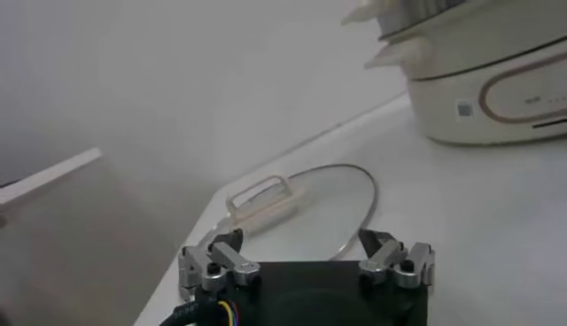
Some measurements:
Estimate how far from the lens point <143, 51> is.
around 63.8 cm
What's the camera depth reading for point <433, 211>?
around 26.6 cm
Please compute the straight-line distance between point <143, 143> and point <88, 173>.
around 17.6 cm
